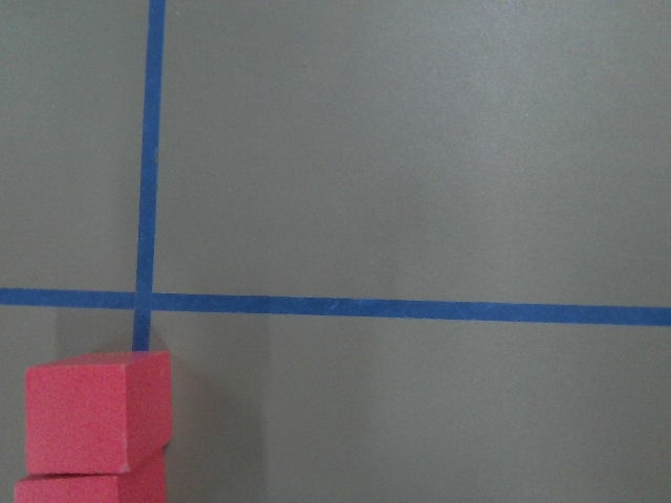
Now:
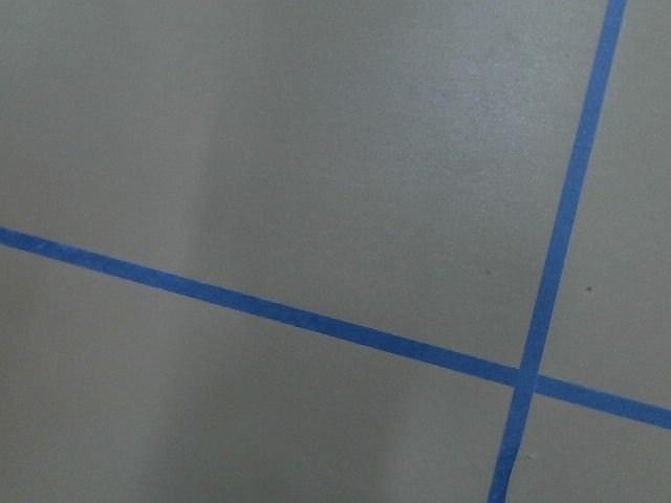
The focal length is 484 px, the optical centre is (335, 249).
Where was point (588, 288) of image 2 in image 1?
out of view
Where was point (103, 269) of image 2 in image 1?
[407, 315]
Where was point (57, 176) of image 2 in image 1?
[330, 231]
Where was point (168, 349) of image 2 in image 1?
[501, 380]
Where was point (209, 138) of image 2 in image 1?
[480, 153]
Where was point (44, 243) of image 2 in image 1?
[337, 303]
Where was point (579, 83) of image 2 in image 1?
out of view
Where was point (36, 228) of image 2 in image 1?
[323, 290]
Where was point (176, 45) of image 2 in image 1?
[416, 66]
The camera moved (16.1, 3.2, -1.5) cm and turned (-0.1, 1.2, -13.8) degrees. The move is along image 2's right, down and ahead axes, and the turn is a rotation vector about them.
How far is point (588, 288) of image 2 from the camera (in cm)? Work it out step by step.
Match in image 1: out of view, so can't triangulate
Depth ≈ 26.9 cm
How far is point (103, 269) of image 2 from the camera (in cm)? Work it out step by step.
Match in image 1: (407, 315)
Lens distortion: small
With the camera's turn undone = (407, 315) rotated by (0.1, -1.2, 13.8) degrees = (379, 328)
Disparity in x = 379 - 103 = 276 px
Pixels from centre = 379 - 335 = 44 px
Depth = (focal length · move right - pixels from centre · move ahead) / disparity = (484 · 16.1 - 44 · (-1.5)) / 276 = (7792.4 - (-66)) / 276 = 7858.4 / 276 = 28.5 cm
